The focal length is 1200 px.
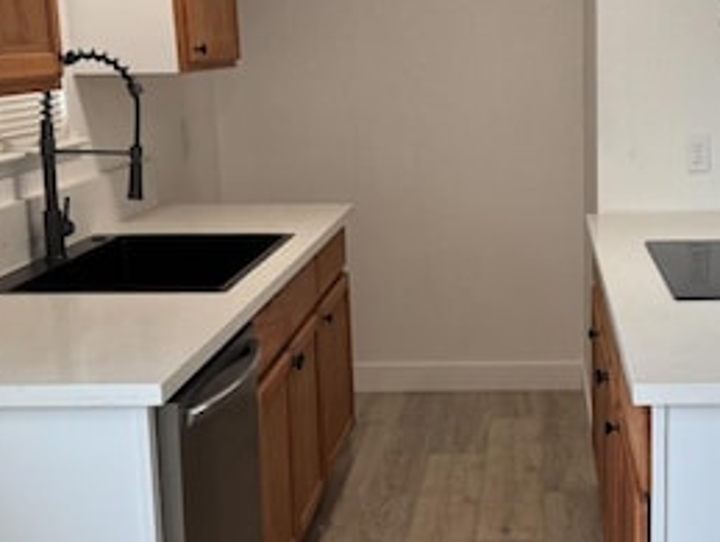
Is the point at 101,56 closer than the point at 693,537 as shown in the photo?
No

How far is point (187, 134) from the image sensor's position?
448 cm

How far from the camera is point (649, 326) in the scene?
2.16 m

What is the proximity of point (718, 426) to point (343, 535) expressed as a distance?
188 centimetres

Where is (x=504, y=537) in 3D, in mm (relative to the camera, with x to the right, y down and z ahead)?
(417, 772, 3453)

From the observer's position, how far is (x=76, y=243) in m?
3.30

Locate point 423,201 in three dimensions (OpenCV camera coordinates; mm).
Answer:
(257, -274, 4775)

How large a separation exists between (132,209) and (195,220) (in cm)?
21

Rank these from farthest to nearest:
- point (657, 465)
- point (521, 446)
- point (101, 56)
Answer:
point (521, 446) > point (101, 56) > point (657, 465)

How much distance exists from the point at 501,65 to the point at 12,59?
2.61 m

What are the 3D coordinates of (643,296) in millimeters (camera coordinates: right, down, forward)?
(583, 52, 2427)

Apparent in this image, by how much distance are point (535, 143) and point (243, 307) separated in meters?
2.37

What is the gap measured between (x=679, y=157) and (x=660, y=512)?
1844 millimetres

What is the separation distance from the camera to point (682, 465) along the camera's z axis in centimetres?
188

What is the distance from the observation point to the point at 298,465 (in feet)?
10.6

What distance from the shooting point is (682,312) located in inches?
88.8

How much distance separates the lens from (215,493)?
2.30m

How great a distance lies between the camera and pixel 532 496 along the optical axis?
3.75 metres

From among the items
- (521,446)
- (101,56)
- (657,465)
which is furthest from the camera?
(521,446)

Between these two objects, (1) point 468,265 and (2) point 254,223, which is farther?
(1) point 468,265

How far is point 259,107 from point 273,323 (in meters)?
1.97

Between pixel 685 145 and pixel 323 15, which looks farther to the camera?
pixel 323 15

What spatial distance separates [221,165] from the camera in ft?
15.7
